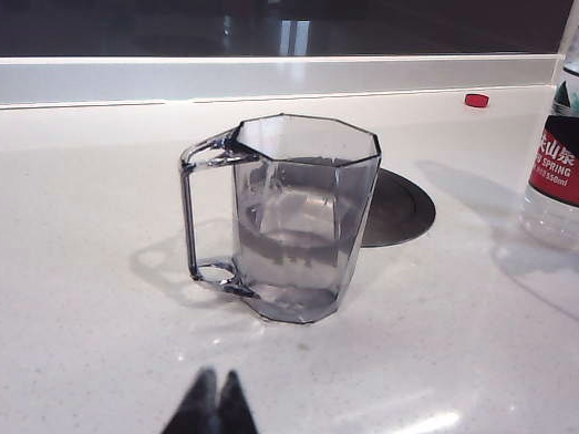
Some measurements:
left or right for the dark round disc
Tell me briefly.

Right, I think.

What is the remaining forward travel for the fingers to reach the bottle in mm? Tell me briefly.

Around 244 mm to go.

please estimate depth for the dark round disc
In mm, please. Tell me briefly.

Estimated at 424 mm.

Camera view: the bottle left or right of the gripper? Tell me briefly.

Right for the bottle.

